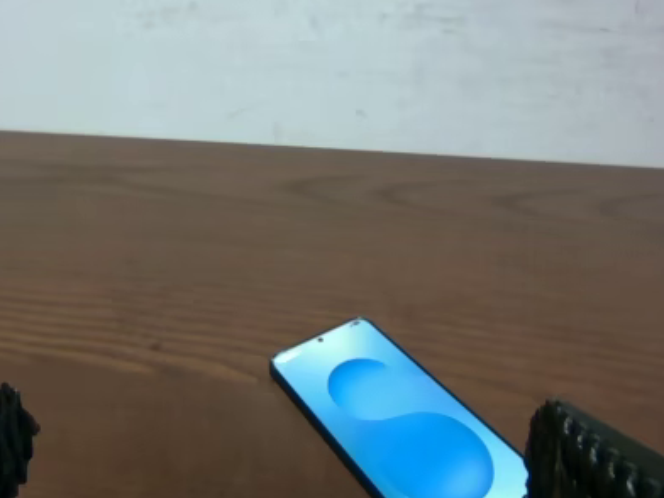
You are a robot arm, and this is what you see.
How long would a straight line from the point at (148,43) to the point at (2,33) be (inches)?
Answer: 6.3
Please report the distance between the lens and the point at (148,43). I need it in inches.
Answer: 21.8
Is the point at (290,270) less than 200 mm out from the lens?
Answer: nope
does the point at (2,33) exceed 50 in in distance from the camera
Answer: nope
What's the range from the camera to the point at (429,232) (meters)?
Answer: 0.479
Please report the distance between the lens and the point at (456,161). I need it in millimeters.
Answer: 609
